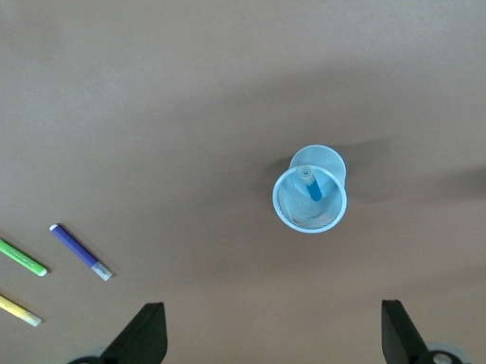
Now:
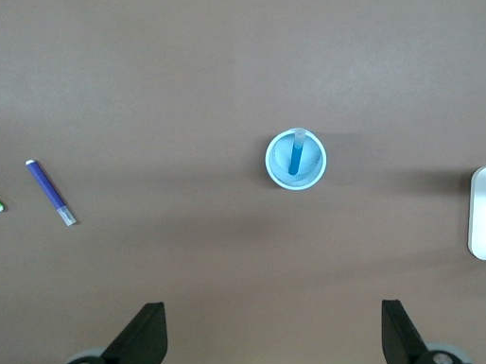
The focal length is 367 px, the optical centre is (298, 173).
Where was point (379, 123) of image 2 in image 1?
[413, 120]
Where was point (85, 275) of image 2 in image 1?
hidden
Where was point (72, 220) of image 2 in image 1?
[108, 274]
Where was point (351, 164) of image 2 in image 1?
[386, 176]
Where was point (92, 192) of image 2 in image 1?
[118, 246]
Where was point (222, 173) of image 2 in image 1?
[240, 208]
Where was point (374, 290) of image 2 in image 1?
[438, 308]
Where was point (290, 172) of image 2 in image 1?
[314, 198]
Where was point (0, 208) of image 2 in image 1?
[44, 271]
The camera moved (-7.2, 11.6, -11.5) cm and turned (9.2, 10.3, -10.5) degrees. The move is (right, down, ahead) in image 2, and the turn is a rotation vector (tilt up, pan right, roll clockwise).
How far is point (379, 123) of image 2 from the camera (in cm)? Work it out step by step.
Same point in image 1: (413, 120)
Lens distortion: small
Corrected for the turn = (413, 120) rotated by (-9.2, -10.3, 10.5) degrees = (345, 195)
Parallax in y = 195 - 123 = 72 px
Pixels from centre = 195 - 173 = 22 px
Depth = (focal length * move down - pixels from centre * move ahead) / parallax = (367 * 11.6 - 22 * (-11.5)) / 72 = (4257.2 - (-253)) / 72 = 4510.2 / 72 = 62.6 cm
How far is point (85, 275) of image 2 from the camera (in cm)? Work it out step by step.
Same point in image 1: hidden, so can't triangulate
Depth ~ 67.8 cm
